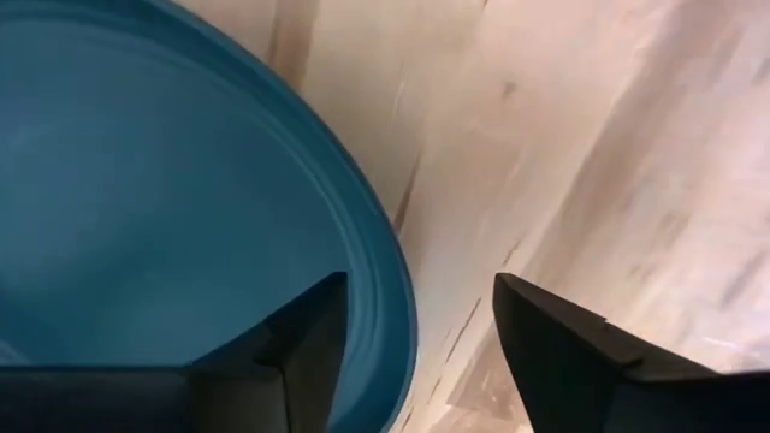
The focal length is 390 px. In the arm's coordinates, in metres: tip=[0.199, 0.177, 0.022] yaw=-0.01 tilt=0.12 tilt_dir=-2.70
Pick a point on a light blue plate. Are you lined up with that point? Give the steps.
Light blue plate: pixel (188, 202)
Where the gripper would land: (427, 234)
Error right in the image ≈ -0.082 m
Error up in the image ≈ 0.012 m
Image right, in the arm's axes = (cos(yaw), sin(yaw)) = (cos(-0.01), sin(-0.01)) = (1.000, -0.010)
Image up, in the arm's axes = (-sin(yaw), cos(yaw)) = (0.010, 1.000)
Move = error right · image right + error up · image up = -0.082 · (1.000, -0.010) + 0.012 · (0.010, 1.000) = (-0.082, 0.013) m
Target = tip + move = (0.199, 0.177) + (-0.082, 0.013) = (0.117, 0.190) m
Distance to move = √((-0.082)² + 0.013²) = 0.083 m
Lined up (within 0.02 m)? 0.083 ≥ 0.02, so no
